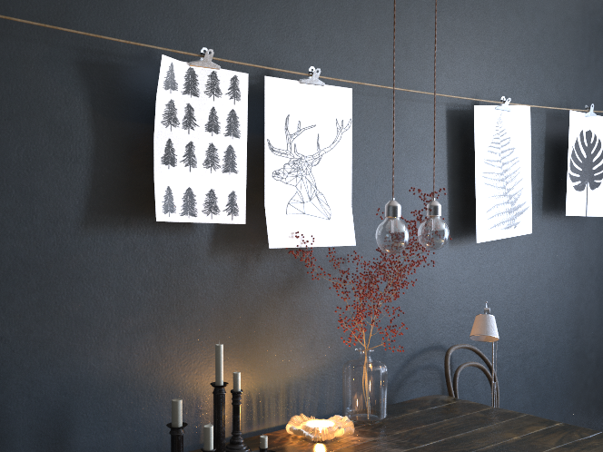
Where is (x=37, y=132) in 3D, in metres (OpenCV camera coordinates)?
(-0.84, -0.30, 2.55)

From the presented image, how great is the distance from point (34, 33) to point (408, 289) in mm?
1991

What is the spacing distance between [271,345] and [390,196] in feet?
2.97

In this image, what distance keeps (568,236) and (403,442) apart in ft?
7.06

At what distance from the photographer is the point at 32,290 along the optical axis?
2551 mm

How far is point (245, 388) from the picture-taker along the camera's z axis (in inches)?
123

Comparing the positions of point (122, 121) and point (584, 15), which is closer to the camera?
point (122, 121)

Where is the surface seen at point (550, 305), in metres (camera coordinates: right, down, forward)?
(1.39, 0.44, 4.49)

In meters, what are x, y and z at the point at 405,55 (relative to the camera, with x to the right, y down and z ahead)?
(0.47, -0.77, 3.66)

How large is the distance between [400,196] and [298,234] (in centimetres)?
73

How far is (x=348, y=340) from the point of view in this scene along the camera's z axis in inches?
125

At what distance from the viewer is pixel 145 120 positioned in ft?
9.20

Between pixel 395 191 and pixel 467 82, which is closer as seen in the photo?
pixel 395 191

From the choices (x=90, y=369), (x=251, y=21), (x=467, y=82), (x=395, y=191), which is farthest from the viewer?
(x=467, y=82)

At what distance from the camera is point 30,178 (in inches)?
100

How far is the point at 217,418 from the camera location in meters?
2.62

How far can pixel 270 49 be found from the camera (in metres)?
3.15

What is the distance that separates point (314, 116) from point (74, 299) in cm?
118

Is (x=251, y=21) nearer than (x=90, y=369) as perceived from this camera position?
No

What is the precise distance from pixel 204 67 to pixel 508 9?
1995 mm

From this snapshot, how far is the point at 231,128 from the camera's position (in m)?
2.92

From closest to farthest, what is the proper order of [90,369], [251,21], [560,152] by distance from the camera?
[90,369]
[251,21]
[560,152]

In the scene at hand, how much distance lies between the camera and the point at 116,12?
2722 mm
